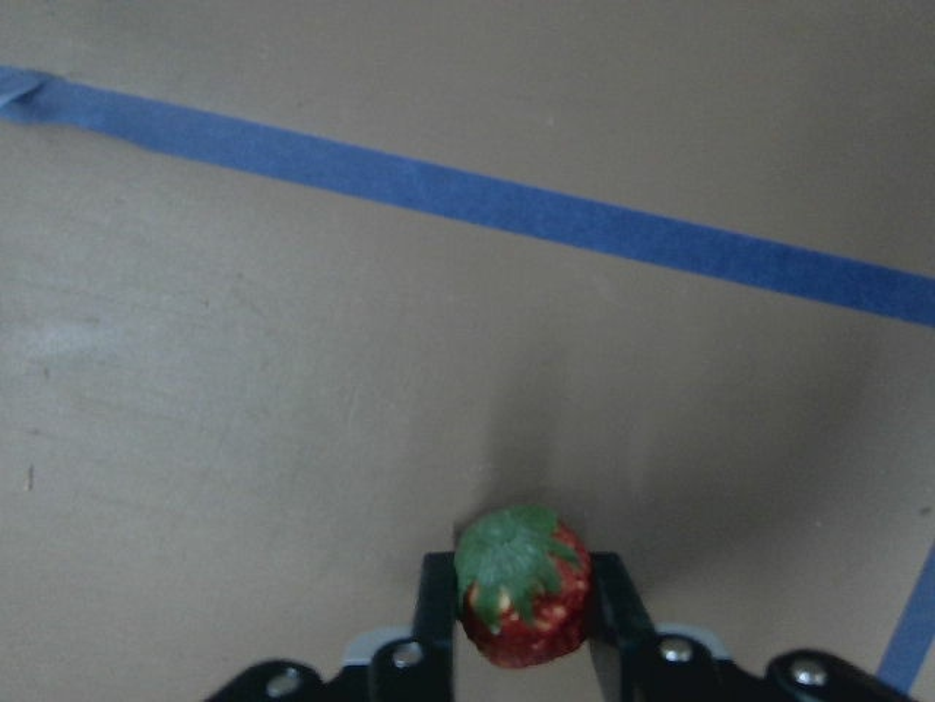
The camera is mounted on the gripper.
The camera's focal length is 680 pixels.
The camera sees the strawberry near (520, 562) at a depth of 13.8 centimeters.
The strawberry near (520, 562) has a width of 2.8 centimeters.
